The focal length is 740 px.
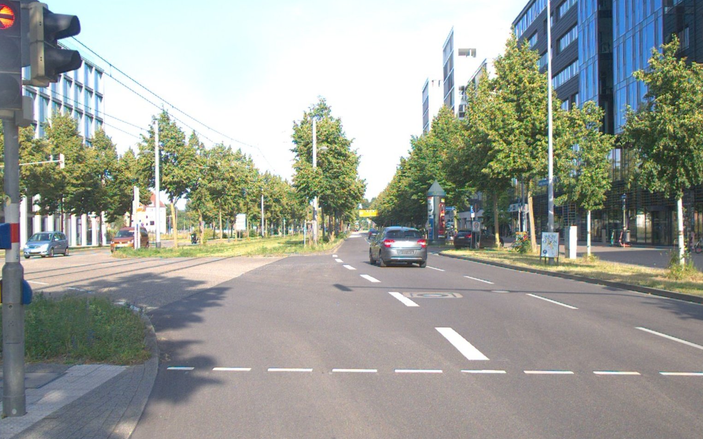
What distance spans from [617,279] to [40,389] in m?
16.2

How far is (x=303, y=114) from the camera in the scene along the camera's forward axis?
190 ft

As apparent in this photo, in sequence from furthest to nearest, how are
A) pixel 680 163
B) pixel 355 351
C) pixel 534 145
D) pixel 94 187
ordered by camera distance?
pixel 94 187, pixel 534 145, pixel 680 163, pixel 355 351

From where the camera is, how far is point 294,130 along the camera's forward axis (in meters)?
57.8

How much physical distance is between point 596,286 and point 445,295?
5.07 m

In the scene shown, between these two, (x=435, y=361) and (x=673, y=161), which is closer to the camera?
(x=435, y=361)

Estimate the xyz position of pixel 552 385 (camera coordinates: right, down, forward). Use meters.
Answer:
(1.95, 1.54, 7.20)

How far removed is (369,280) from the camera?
831 inches

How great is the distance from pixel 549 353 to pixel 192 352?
4.35 meters

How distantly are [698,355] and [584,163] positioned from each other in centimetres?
2134

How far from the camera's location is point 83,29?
19.9 feet

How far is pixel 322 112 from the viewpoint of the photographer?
58904 millimetres

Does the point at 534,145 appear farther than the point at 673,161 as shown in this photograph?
Yes

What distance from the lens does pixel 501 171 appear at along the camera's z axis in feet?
119

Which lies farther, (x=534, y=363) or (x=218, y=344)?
(x=218, y=344)

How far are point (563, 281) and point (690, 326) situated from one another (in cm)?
957

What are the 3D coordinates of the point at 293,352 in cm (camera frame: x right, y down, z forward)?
(-71, 156, 912)

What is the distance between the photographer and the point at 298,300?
15.3 metres

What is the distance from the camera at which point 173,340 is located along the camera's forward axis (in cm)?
996

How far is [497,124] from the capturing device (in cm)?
3586

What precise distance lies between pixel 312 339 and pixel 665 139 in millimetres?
13453

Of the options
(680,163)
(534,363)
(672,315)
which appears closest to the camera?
(534,363)

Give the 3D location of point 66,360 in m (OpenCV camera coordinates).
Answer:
(-3.14, 1.49, 8.21)
